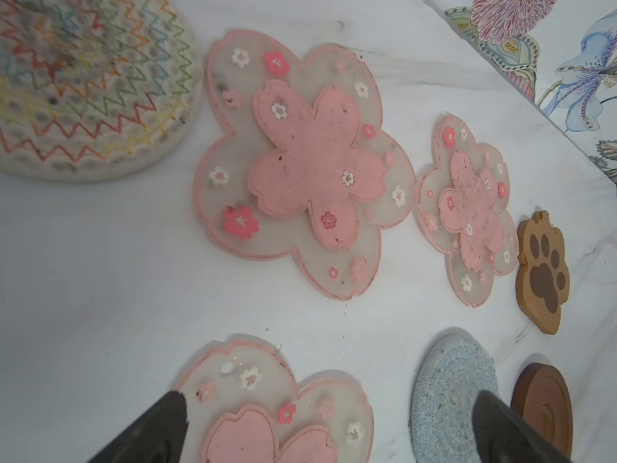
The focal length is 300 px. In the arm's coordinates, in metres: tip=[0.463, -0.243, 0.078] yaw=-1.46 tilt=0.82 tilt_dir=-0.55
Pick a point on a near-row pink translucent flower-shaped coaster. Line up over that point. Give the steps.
Near-row pink translucent flower-shaped coaster: pixel (276, 451)
Spot straight below the gripper: (252, 368)
Gap right in the picture ≈ 0.015 m
Gap up in the picture ≈ -0.041 m
Picture right, in the arm's axes = (cos(yaw), sin(yaw)) = (cos(-1.46), sin(-1.46)) = (0.111, -0.994)
Picture up, in the arm's axes = (-sin(yaw), cos(yaw)) = (0.994, 0.111)
Move = gap right * picture right + gap up * picture up = 0.015 * (0.111, -0.994) + (-0.041) * (0.994, 0.111) = (-0.039, -0.019) m
Target = tip + move = (0.463, -0.243) + (-0.039, -0.019) = (0.424, -0.262) m
Distance to move = sqrt((-0.039)^2 + (-0.019)^2) = 0.043 m
Already lined up (within 0.02 m)? 0.043 >= 0.02, so no
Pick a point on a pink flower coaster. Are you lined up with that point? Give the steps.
Pink flower coaster: pixel (305, 179)
Spot straight below the gripper: (252, 368)
Gap right in the picture ≈ 0.028 m
Gap up in the picture ≈ 0.097 m
Picture right, in the arm's axes = (cos(yaw), sin(yaw)) = (cos(-1.46), sin(-1.46)) = (0.111, -0.994)
Picture up, in the arm's axes = (-sin(yaw), cos(yaw)) = (0.994, 0.111)
Move = gap right * picture right + gap up * picture up = 0.028 * (0.111, -0.994) + 0.097 * (0.994, 0.111) = (0.100, -0.017) m
Target = tip + move = (0.463, -0.243) + (0.100, -0.017) = (0.563, -0.260) m
Distance to move = sqrt(0.100^2 + (-0.017)^2) = 0.101 m
Lined up (within 0.02 m)? 0.101 >= 0.02, so no
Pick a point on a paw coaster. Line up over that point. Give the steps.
Paw coaster: pixel (544, 271)
Spot straight below the gripper: (252, 368)
Gap right in the picture ≈ 0.323 m
Gap up in the picture ≈ 0.054 m
Picture right, in the arm's axes = (cos(yaw), sin(yaw)) = (cos(-1.46), sin(-1.46)) = (0.111, -0.994)
Picture up, in the arm's axes = (-sin(yaw), cos(yaw)) = (0.994, 0.111)
Move = gap right * picture right + gap up * picture up = 0.323 * (0.111, -0.994) + 0.054 * (0.994, 0.111) = (0.090, -0.315) m
Target = tip + move = (0.463, -0.243) + (0.090, -0.315) = (0.553, -0.558) m
Distance to move = sqrt(0.090^2 + (-0.315)^2) = 0.328 m
Already lined up (within 0.02 m)? 0.328 >= 0.02, so no
